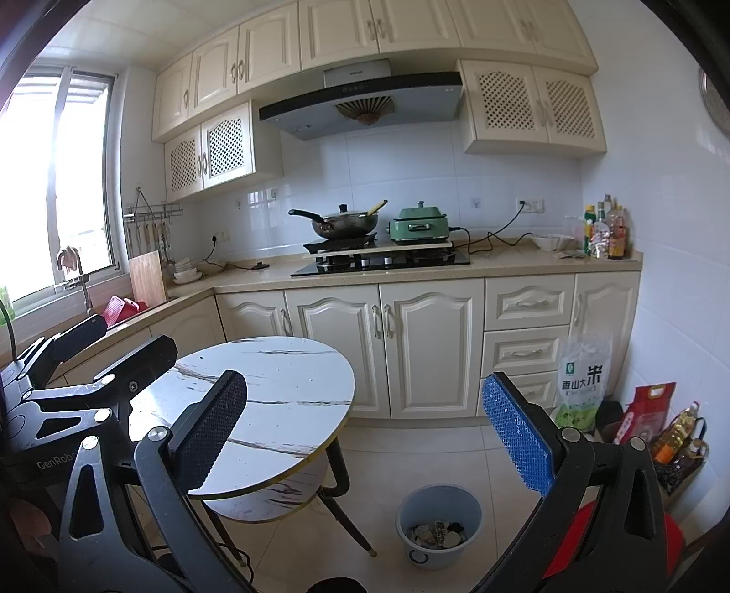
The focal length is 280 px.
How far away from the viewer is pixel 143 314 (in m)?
0.869

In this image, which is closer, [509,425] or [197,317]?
[509,425]

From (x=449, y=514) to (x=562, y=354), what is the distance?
2.455ft

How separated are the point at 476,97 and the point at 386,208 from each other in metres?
0.755

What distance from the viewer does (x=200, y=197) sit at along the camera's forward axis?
151.2cm

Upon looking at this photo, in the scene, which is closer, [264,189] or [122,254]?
[122,254]

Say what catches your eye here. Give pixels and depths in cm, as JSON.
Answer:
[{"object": "grey bin", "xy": [439, 502], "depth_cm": 67.2}]

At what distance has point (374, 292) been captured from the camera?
1.046m

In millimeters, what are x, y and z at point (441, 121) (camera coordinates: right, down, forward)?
(421, -920, 1260)

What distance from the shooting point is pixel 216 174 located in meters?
1.294

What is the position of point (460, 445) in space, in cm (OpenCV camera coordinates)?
(43.3, 67.1, 106.7)

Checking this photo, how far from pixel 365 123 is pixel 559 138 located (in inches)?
37.03

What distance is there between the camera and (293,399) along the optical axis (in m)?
0.478

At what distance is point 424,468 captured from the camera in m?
0.978

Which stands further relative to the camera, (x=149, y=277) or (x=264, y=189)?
(x=264, y=189)

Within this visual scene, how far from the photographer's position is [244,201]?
1609 millimetres

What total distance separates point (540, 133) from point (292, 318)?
54.86 inches

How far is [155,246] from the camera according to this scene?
1.327m
